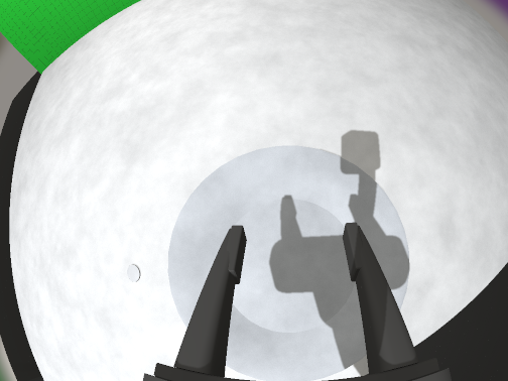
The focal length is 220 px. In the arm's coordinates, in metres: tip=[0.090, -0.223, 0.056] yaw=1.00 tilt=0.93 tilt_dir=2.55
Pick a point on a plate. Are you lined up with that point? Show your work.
Plate: at (288, 258)
Spot straight below the gripper: (291, 241)
Gap right in the image ≈ -0.003 m
Gap up in the image ≈ -0.016 m
Image right, in the arm's axes = (cos(yaw), sin(yaw)) = (cos(1.00), sin(1.00)) = (0.540, 0.841)
Image up, in the arm's axes = (-sin(yaw), cos(yaw)) = (-0.841, 0.540)
Move = gap right × image right + gap up × image up = -0.003 × (0.540, 0.841) + (-0.016) × (-0.841, 0.540) = (0.012, -0.011) m
Goal = tip + move = (0.090, -0.223) + (0.012, -0.011) = (0.102, -0.234) m
Length of the move = √(0.012² + (-0.011)²) = 0.016 m
Lined up (within 0.02 m)? 0.016 < 0.02, so yes
